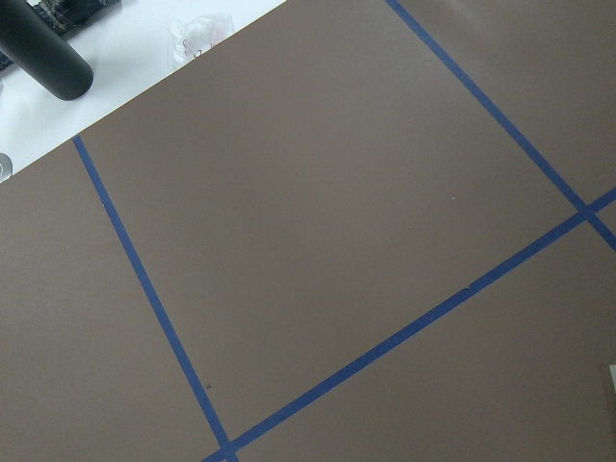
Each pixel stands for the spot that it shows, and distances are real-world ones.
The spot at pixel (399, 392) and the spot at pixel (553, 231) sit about 8.3 in from each other.
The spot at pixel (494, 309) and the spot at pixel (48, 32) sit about 26.0 in from each other.
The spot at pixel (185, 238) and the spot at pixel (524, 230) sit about 13.6 in from each other.
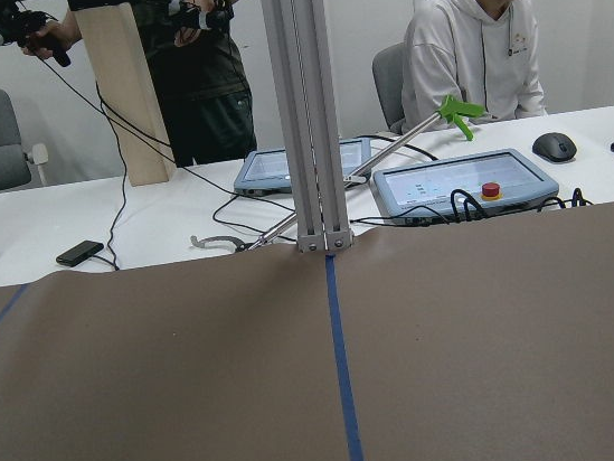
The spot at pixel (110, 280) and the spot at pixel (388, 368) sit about 15.5 in from each other.
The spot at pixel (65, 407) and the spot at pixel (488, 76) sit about 59.3 in from each other.
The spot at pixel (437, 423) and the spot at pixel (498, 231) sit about 12.5 in from each other.
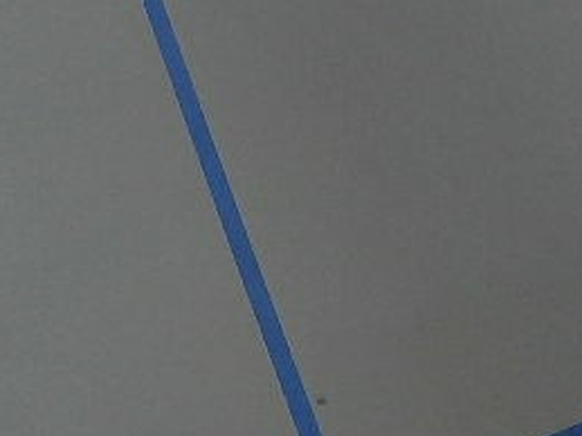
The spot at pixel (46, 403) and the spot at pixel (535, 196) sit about 10.2 in from each other.
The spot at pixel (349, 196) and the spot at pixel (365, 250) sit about 1.1 in from each other.
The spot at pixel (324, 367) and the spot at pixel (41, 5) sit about 10.2 in from each other.
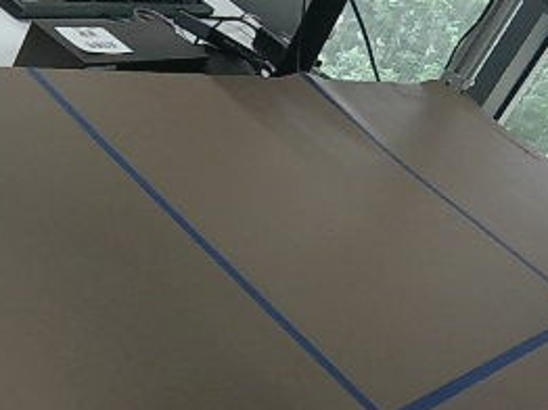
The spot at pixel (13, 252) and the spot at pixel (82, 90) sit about 10.2 in from each other.
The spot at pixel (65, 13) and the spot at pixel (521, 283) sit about 24.8 in from each other.
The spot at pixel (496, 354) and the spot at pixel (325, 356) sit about 7.4 in from each other.
